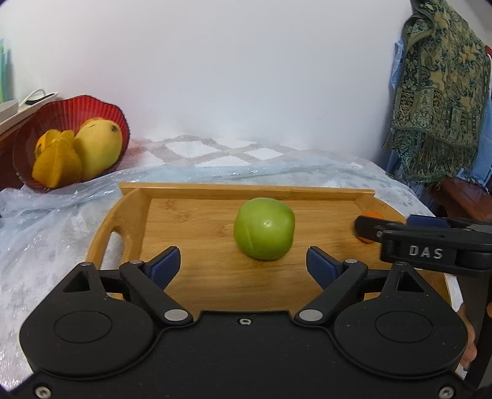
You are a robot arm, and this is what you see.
The estimated width of the round green apple is 0.053 m.
The Euclidean distance from the round green apple seen at (265, 222) to the tray seen at (154, 216) measures 0.133 m.
